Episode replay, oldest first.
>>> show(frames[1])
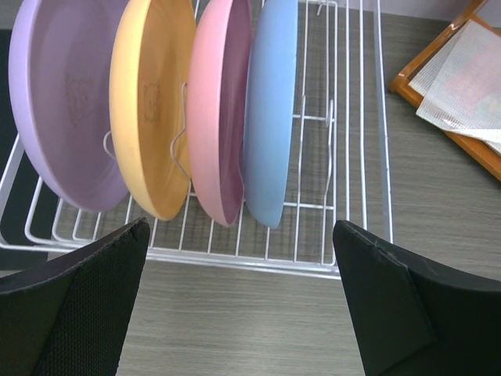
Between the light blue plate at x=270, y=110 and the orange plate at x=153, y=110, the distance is 5.4 inches.
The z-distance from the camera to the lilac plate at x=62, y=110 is 9.5 inches.
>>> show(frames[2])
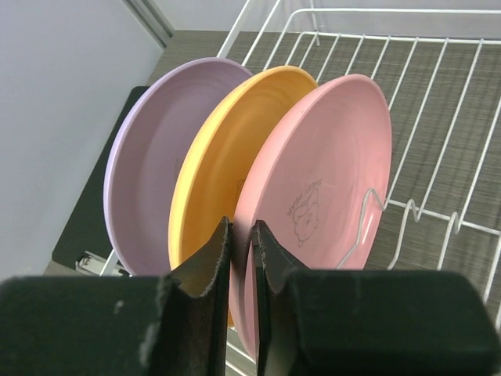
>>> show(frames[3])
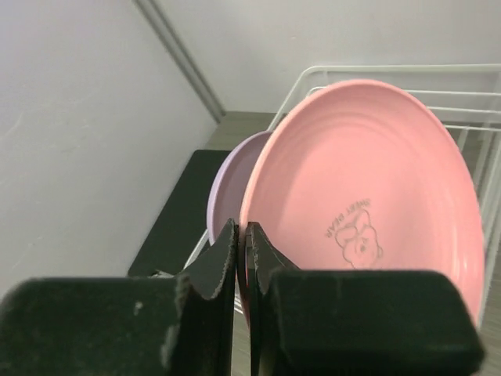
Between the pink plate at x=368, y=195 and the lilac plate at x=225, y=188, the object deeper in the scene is the lilac plate.
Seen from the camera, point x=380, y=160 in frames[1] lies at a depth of 15.1 inches.
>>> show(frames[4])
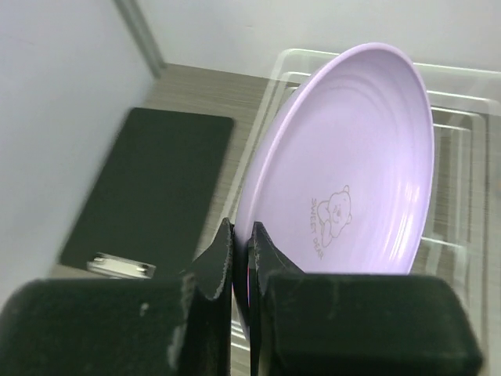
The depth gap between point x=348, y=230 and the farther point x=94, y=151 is 13.0 inches.
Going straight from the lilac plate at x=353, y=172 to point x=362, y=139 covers 0.8 inches.
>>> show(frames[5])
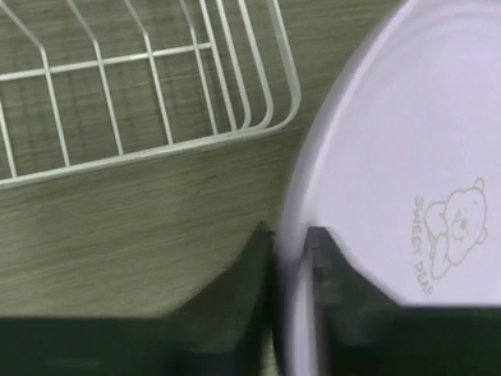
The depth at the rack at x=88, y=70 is 13.3 inches.
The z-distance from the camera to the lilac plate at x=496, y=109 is 7.3 inches.
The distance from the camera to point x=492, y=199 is 7.8 inches.
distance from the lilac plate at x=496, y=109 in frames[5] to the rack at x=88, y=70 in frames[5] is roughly 10.0 inches
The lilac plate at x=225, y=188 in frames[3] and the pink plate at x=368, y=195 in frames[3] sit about 7.5 inches from each other.
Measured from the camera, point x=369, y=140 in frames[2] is 8.5 inches away.
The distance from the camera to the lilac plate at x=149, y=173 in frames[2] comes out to 9.2 inches.
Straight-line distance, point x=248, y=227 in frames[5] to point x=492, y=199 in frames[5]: 7.1 inches.
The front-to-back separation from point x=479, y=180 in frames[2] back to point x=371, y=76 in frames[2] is 2.9 inches.
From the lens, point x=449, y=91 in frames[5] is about 6.7 inches away.
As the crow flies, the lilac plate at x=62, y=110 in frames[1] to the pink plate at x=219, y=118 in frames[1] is 5.6 inches.
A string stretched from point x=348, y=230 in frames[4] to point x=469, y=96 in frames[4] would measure 17.0 inches.
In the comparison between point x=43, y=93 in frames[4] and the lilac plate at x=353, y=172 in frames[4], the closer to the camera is the lilac plate at x=353, y=172 in frames[4].
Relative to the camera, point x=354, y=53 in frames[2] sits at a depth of 14.9 inches.
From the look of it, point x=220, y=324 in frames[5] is 3.0 inches from the camera.
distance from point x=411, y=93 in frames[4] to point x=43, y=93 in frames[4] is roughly 18.1 inches
